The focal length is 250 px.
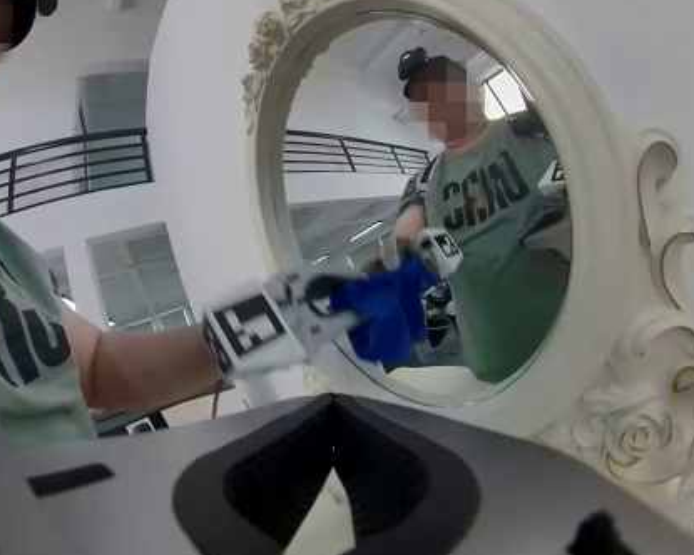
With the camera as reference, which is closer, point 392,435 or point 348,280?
point 392,435

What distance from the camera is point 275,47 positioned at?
29.5 cm

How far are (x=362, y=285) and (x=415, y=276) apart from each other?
0.070 m

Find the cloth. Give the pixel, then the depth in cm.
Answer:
(382, 313), 27.1 cm

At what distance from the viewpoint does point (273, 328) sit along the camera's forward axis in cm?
21.2

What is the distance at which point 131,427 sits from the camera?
479mm

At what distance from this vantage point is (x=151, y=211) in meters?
2.036

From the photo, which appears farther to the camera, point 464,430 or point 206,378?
point 206,378

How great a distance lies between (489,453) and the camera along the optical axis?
5.7cm

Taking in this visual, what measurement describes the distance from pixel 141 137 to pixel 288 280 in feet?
11.361

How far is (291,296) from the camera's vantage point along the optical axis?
10.15 inches

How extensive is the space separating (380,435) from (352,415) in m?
0.018

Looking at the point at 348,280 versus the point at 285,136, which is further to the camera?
the point at 285,136

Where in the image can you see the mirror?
(631, 238)

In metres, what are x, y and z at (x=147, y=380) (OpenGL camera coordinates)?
(-0.258, -0.137, -0.263)

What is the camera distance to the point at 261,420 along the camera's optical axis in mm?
79

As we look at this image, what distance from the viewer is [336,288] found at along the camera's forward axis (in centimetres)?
29.9

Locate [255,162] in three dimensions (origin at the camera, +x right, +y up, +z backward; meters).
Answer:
(-0.169, 0.212, -0.423)

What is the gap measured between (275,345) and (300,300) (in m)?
0.069
